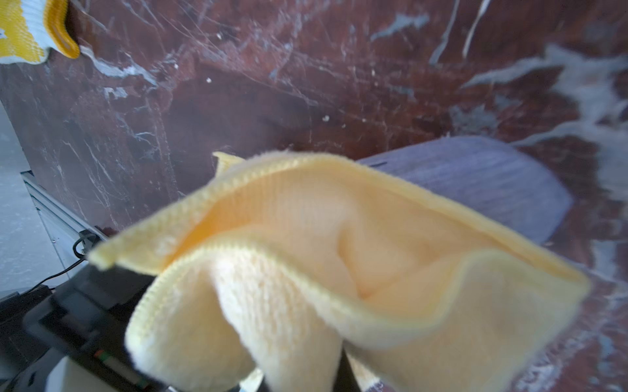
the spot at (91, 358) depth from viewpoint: 4.2 inches.
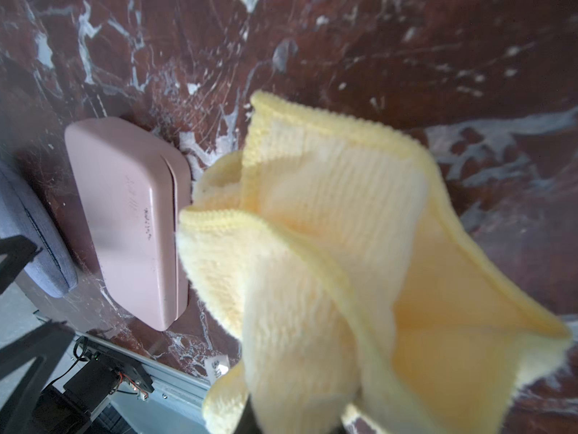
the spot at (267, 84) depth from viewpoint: 4.3 inches.
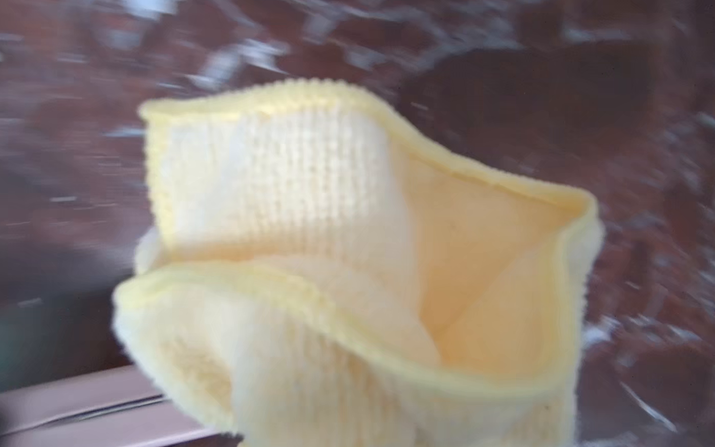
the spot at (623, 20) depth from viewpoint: 6.9 inches.
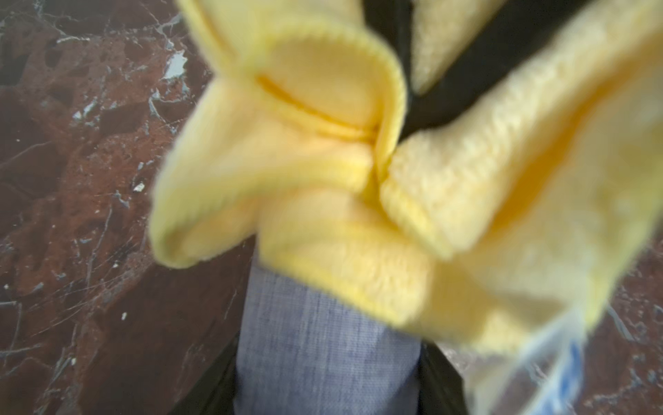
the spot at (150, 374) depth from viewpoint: 4.4 inches.
